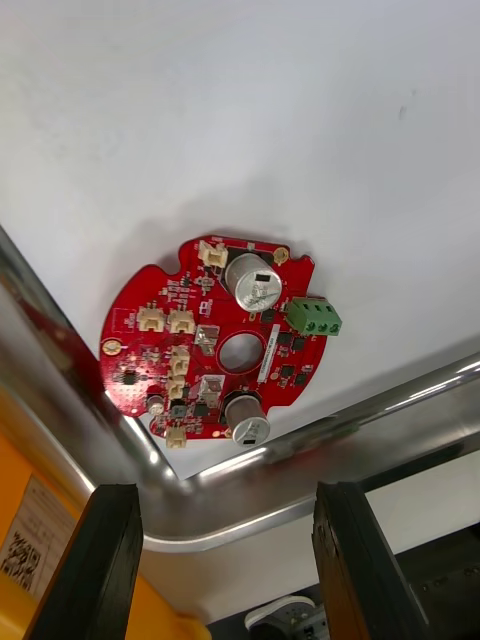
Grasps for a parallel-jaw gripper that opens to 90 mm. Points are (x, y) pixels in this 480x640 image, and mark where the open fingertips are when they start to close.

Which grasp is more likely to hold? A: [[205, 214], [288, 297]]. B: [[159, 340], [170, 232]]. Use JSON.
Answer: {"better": "A", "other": "misses"}

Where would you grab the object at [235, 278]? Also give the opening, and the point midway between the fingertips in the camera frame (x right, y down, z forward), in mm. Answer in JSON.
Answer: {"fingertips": [[222, 321], [252, 219]], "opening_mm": 38, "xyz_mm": [2, -13, 135]}

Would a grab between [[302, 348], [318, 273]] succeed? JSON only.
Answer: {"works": true}

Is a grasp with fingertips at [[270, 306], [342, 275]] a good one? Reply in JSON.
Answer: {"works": false, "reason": "slips"}

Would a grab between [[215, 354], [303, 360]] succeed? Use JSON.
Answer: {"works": false, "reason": "misses"}

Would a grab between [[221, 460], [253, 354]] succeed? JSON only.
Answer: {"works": true}

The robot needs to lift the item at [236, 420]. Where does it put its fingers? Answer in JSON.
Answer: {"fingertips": [[201, 429], [284, 392]]}

